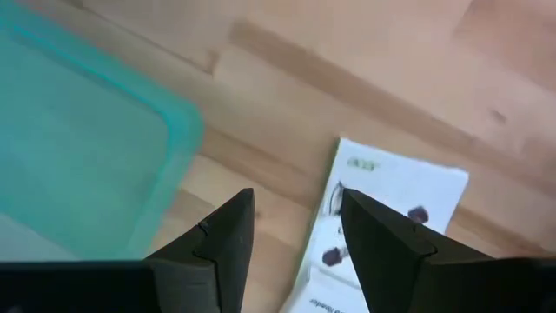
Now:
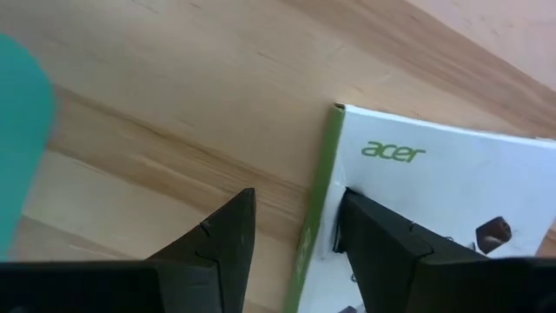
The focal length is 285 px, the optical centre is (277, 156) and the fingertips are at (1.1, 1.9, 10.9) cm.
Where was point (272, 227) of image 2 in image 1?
[298, 198]
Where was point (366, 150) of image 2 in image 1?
[349, 162]
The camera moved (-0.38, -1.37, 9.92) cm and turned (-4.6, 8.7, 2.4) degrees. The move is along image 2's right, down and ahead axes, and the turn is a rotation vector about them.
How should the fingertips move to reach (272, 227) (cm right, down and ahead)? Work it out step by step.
Same point in image 1: (298, 198)
Lens distortion: small
With the camera's turn undone = (298, 198) rotated by (4.6, -8.7, -2.4) degrees = (256, 175)
Shift in y = 175 - 227 = -52 px
Pixels from centre = 175 - 156 = 19 px
Depth = (focal length * move down - pixels from centre * move ahead) / shift = (285 * (-1.37) - 19 * 9.92) / (-52) = (-390.45 - 188.48) / (-52) = -578.93 / (-52) = 11.1 cm
Right of the camera = (x - centre x) * depth / focal length = (272 - 277) * 11.1 / 285 = -0.2 cm
Down from the camera = (y - centre y) * depth / focal length = (227 - 156) * 11.1 / 285 = 2.8 cm
From the fingertips = (right, down, depth) - fingertips = (-0.2, 2.8, 11.1) - (1.1, 1.9, 10.9) = (-1.3, 0.9, 0.2) cm
Between the fingers? yes
